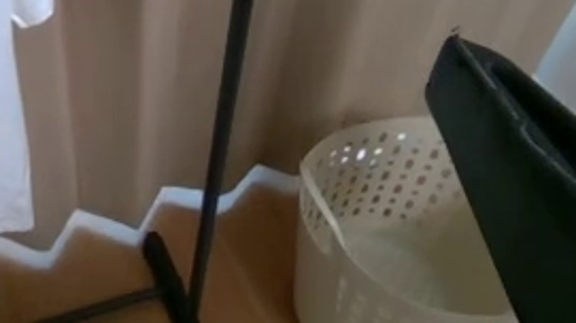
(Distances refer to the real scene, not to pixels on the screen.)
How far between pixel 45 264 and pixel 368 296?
62.2 cm

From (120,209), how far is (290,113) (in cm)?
38.2

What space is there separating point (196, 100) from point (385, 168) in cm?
37.1

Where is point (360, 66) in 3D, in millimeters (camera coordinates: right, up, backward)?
(132, 182, -1377)

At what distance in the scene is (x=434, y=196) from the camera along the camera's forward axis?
140.6cm

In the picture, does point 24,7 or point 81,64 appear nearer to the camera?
point 24,7

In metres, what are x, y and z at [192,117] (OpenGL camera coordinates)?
(-0.177, 0.082, -1.295)

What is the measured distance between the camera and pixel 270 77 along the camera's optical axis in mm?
1313

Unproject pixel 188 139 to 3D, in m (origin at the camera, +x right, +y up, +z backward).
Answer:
(-0.191, 0.043, -1.340)

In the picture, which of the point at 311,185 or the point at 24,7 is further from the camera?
the point at 311,185

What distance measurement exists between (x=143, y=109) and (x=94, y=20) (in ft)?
0.62

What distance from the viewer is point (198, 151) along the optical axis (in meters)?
1.37

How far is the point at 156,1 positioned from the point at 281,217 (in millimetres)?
658

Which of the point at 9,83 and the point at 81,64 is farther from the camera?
the point at 81,64

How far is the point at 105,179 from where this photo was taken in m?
1.27

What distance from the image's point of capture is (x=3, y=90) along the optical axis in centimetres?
79.3

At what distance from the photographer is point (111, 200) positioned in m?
1.32

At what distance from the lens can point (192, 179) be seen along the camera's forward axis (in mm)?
1432

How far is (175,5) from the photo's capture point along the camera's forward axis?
3.478 ft

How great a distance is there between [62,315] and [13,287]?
4.54 inches

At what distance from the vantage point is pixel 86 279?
1.30m
